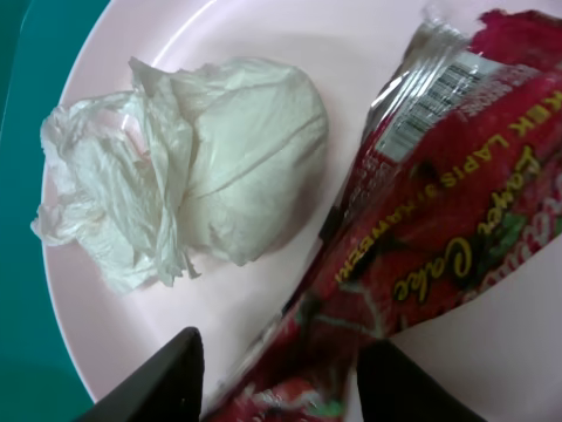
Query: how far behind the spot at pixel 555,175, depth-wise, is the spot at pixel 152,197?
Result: 0.032 metres
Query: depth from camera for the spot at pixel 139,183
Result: 0.105 metres
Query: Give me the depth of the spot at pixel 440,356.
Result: 0.102 metres
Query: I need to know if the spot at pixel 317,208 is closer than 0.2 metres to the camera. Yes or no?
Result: Yes
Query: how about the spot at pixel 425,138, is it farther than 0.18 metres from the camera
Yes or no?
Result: No
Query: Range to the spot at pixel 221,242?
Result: 0.106 metres
